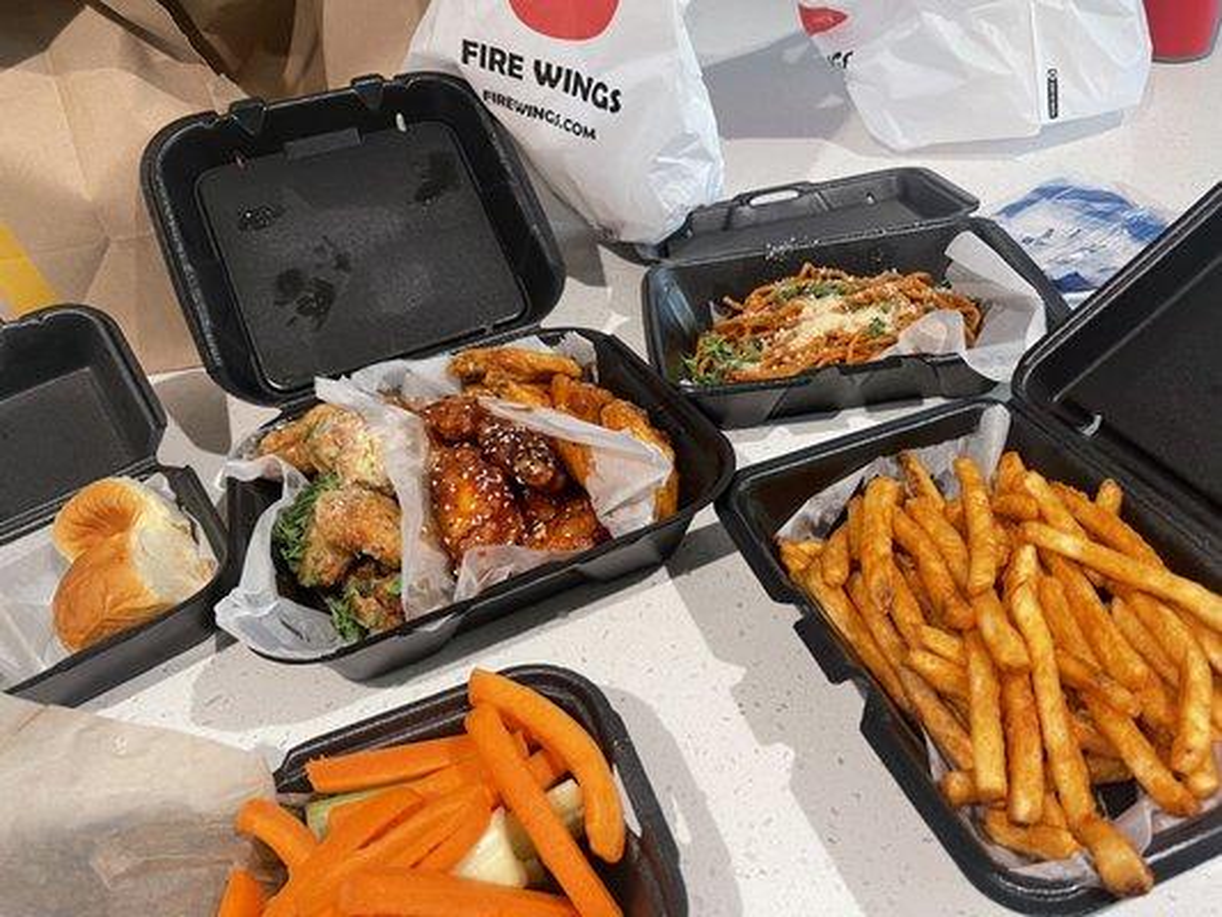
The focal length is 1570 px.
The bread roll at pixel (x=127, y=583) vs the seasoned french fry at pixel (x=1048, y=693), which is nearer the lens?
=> The seasoned french fry.
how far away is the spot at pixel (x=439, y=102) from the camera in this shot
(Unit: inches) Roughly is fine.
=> 36 inches.
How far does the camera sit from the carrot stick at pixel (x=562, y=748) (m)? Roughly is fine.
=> 0.63 metres.
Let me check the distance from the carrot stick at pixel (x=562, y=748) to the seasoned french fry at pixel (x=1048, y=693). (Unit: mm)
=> 195 millimetres.
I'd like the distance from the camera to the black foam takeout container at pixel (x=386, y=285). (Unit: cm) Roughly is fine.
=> 89 centimetres.
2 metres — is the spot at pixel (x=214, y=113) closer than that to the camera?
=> Yes.
